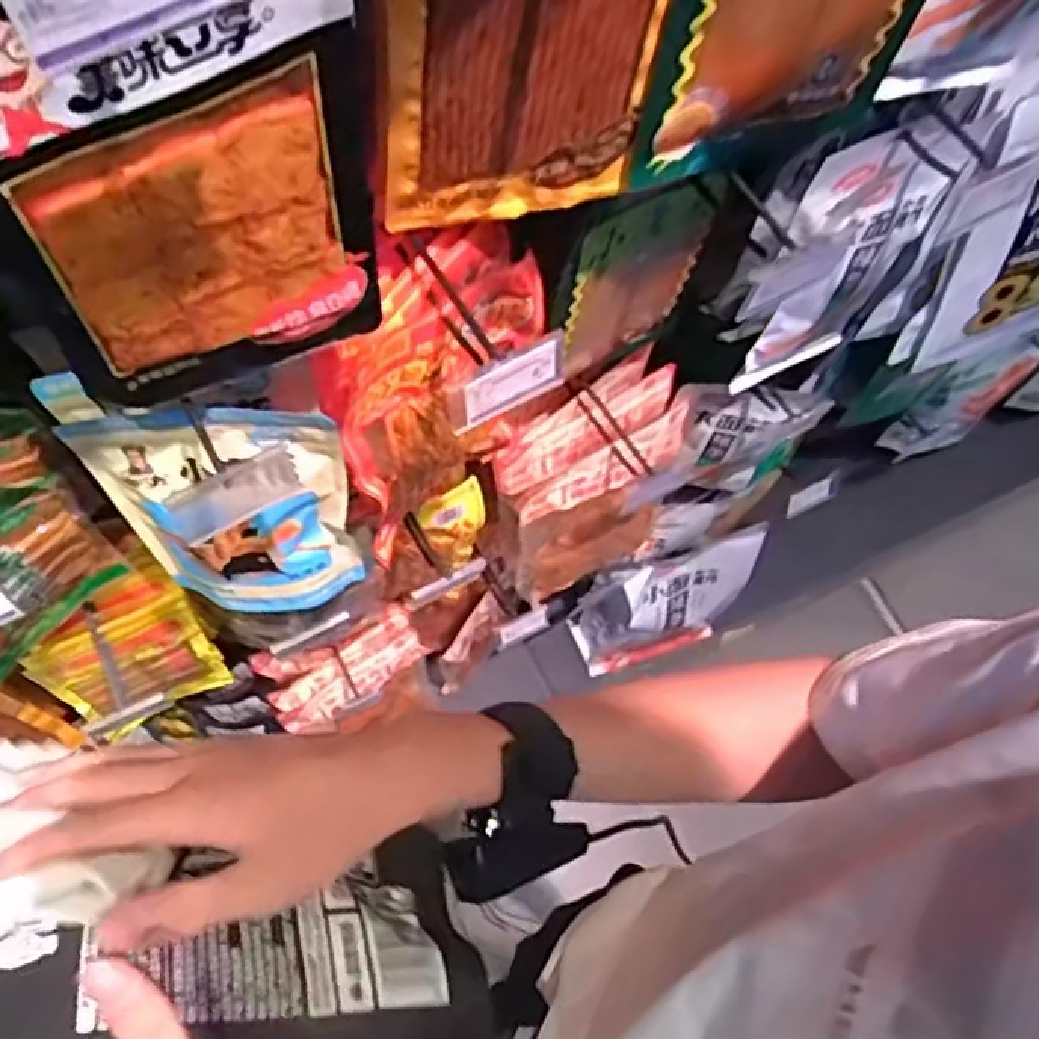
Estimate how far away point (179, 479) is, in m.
0.64
